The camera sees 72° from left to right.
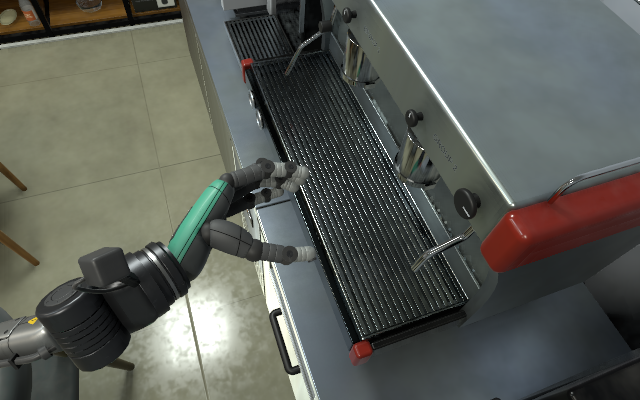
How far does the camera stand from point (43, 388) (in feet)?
3.965

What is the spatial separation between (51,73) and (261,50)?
1.730 metres

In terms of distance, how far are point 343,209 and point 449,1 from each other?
48.8 centimetres

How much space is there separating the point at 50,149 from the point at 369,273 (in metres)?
2.001

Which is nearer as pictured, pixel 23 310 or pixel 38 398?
pixel 38 398

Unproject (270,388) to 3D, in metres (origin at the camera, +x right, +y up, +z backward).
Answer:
(-0.189, -0.720, -1.682)

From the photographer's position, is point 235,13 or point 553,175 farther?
point 235,13

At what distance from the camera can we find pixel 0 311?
3.182ft

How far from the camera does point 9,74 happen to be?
2481 mm

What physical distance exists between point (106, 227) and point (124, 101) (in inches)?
31.63

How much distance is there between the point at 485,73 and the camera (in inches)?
26.42

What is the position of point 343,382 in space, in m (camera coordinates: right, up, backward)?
(0.051, -0.394, -0.952)

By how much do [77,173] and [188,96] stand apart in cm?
71.9

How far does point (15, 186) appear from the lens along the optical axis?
2.085 m

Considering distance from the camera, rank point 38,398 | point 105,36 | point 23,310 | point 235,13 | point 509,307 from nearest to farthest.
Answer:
point 509,307
point 38,398
point 235,13
point 23,310
point 105,36

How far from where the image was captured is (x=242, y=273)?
1.930 meters

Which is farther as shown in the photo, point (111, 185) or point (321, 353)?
point (111, 185)

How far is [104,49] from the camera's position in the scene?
8.703 ft

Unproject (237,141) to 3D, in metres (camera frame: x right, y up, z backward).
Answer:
(-0.244, 0.173, -1.304)

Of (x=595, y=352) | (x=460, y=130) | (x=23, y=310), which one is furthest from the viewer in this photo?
(x=23, y=310)

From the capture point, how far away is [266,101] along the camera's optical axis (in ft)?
3.805

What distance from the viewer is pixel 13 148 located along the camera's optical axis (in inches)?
86.78

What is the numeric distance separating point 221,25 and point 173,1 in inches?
57.06
